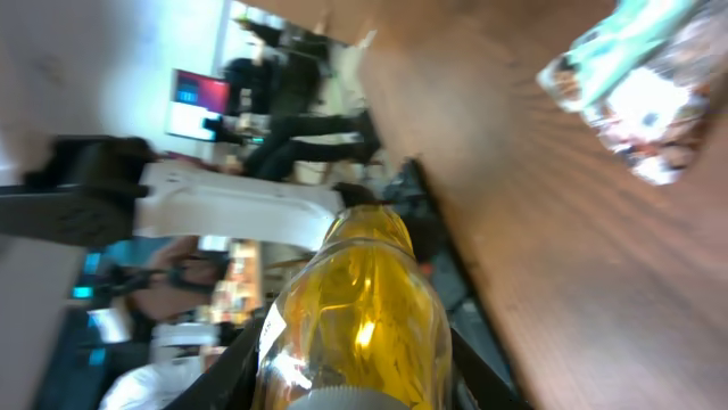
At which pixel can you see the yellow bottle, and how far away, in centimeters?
(355, 313), 7.7 centimeters

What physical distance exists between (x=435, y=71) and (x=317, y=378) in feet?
2.015

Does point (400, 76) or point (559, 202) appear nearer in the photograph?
point (559, 202)

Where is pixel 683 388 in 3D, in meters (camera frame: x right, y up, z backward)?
(0.222, -0.128, -0.252)

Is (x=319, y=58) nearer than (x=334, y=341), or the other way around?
(x=334, y=341)

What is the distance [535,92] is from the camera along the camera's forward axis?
413 mm

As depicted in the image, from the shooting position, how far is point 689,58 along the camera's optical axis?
24.5 cm

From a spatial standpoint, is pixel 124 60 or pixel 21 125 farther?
pixel 124 60

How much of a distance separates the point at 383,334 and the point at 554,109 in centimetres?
39.1

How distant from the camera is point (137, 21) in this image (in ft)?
11.431

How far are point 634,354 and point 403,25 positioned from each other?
26.98 inches

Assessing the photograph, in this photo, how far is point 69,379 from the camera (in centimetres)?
331.5

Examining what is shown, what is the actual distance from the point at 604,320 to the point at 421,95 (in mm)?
450

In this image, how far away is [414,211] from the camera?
53.2cm

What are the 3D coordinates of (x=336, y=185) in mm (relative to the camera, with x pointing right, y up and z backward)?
(-29, 22, -435)

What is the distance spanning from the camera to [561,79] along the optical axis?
35.4 centimetres

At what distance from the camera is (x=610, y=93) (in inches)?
11.74

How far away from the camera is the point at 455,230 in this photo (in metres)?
0.499
